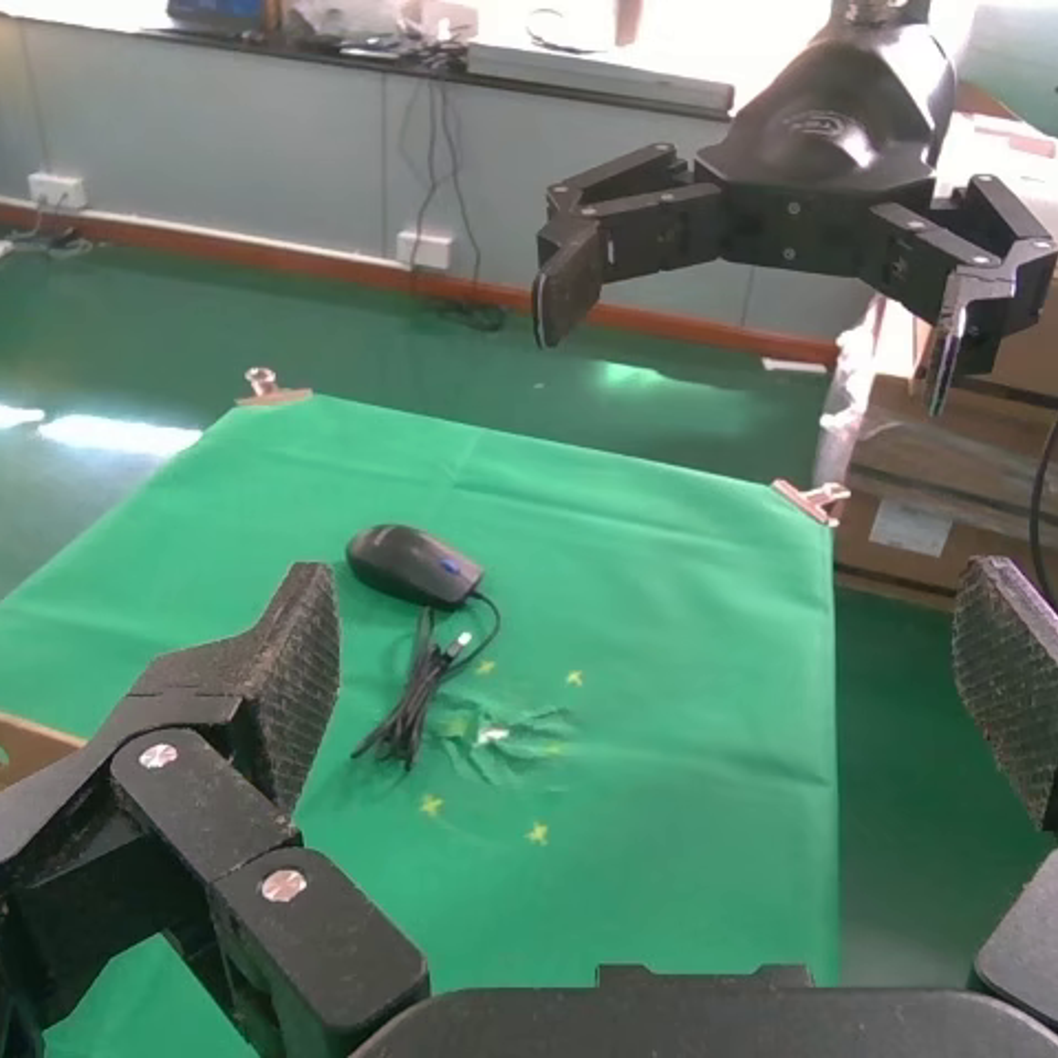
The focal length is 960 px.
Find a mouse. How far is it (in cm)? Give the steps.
Location: (402, 560)
Endpoints: (351, 541), (474, 590)
Size in pixels = sqrt((474 - 351)**2 + (590 - 541)**2) = 132 px
True size ~ 10.2 cm
Depth = focal length * true size / size in pixels = 960 * 10.2 / 132 = 74.2 cm
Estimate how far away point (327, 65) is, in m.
2.765
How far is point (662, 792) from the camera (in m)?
0.595
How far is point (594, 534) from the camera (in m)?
0.813
